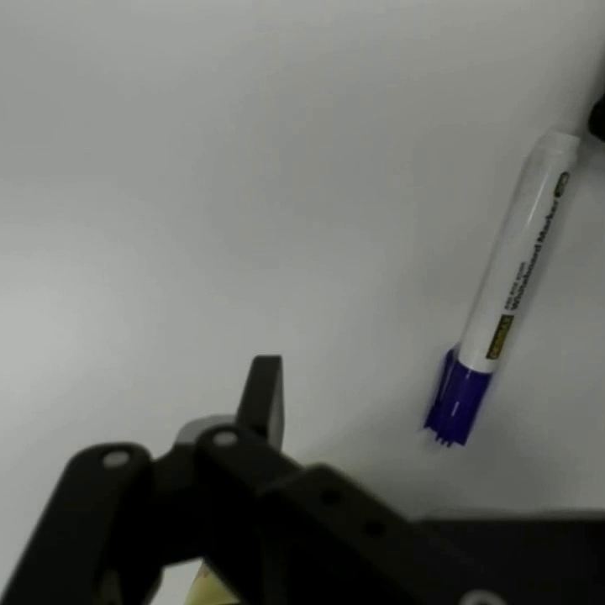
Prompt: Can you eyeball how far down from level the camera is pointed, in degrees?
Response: 68°

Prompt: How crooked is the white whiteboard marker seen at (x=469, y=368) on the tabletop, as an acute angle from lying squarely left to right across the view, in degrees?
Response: 75°

